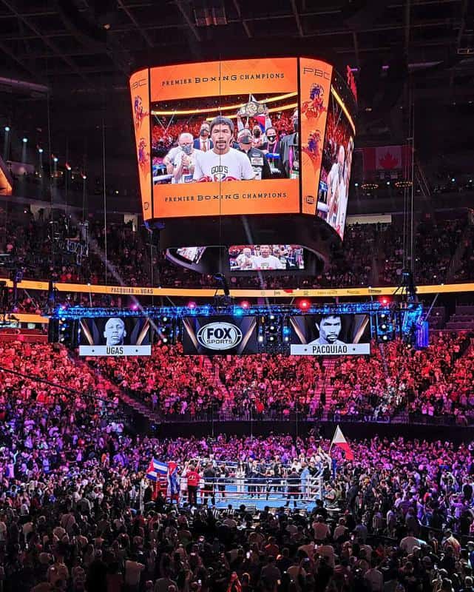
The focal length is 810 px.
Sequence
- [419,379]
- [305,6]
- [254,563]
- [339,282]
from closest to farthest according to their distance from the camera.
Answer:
[254,563]
[305,6]
[419,379]
[339,282]

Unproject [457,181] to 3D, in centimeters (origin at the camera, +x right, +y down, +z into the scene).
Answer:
(1128, -585, 4150)

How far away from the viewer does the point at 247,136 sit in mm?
13930

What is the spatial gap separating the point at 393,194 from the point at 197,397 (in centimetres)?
1572

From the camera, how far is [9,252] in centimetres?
2228

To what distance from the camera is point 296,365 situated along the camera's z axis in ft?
117

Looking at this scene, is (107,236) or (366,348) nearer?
(366,348)

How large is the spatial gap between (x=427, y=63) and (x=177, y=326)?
31.0ft

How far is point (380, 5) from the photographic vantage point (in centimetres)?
1648

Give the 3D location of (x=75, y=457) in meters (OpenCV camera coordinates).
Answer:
(-5.18, 5.16, 25.92)

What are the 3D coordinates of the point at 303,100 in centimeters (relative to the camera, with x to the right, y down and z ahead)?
(112, -328, 1362)

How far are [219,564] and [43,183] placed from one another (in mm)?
31529

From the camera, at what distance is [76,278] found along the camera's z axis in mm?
36406

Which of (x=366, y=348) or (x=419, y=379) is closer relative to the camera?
(x=366, y=348)

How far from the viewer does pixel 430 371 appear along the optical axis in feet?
108

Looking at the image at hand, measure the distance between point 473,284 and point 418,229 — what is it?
19.9 feet

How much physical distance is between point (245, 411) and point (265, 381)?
6.98ft

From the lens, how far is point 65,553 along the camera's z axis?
11.9 metres

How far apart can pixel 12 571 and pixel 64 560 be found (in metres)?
0.82

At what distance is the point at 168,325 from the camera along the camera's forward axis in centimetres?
2142

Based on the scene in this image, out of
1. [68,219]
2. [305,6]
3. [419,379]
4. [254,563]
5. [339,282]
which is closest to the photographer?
[254,563]

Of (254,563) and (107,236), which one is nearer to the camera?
(254,563)

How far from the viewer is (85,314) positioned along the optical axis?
22016mm
